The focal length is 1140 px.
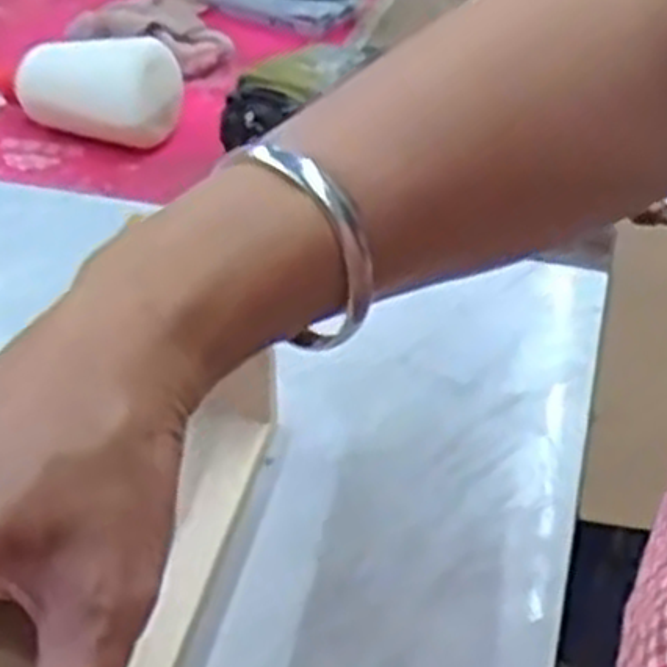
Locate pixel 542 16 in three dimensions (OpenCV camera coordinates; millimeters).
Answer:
(58, -87, 330)

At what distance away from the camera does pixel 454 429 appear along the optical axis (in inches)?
19.72

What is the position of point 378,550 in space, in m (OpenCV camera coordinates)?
(0.017, 0.085, 0.443)

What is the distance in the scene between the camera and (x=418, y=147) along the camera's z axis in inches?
12.32

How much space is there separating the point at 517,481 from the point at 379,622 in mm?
95

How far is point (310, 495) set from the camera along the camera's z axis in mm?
466

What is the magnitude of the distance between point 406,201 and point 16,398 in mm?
118

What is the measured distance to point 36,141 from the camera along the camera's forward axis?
73.9 centimetres

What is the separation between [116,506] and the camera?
26.1 centimetres

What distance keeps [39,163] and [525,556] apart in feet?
1.403

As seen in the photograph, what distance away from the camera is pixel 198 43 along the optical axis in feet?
2.695

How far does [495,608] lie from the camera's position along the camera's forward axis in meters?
0.419

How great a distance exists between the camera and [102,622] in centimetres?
25.4

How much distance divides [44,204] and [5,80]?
7.25 inches

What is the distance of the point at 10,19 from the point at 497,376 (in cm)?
55.8

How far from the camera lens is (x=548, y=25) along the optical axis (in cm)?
32.7

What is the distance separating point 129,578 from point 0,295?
338 millimetres

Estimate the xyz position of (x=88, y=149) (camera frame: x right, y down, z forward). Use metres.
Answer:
(-0.155, -0.115, 0.722)
